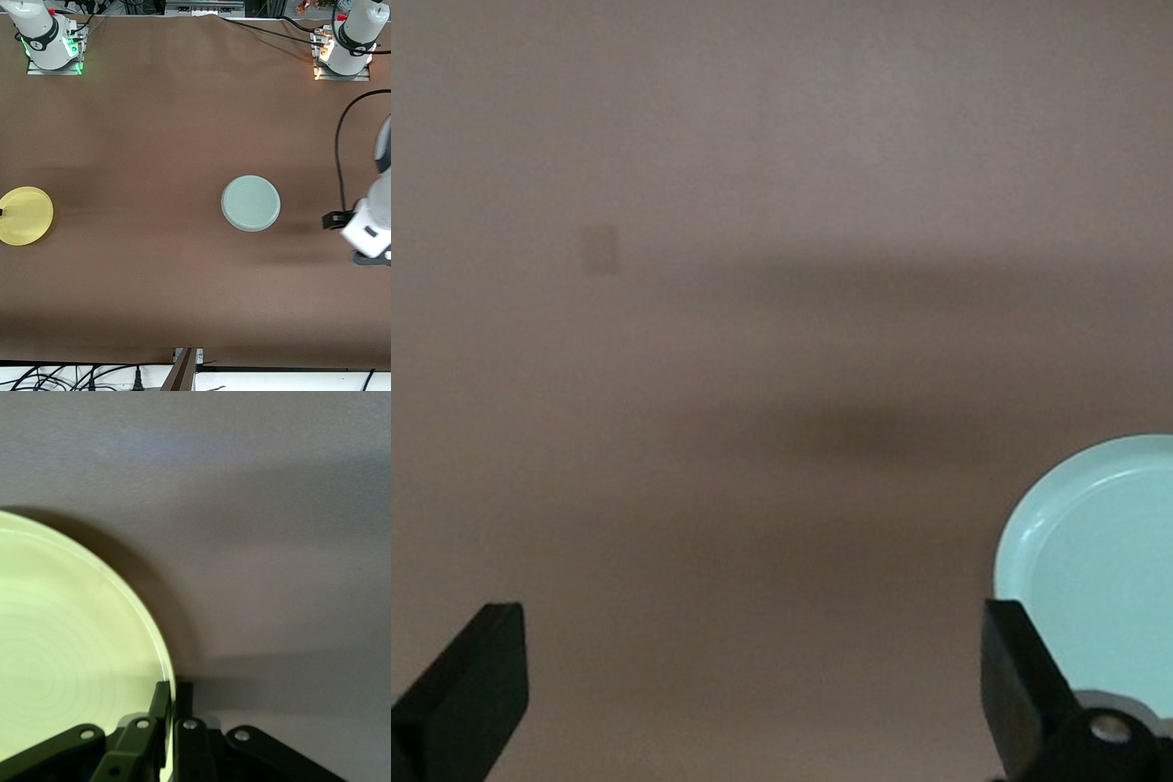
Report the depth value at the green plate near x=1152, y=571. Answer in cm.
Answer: 42.7
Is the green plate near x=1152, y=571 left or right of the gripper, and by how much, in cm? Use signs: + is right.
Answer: 20.4
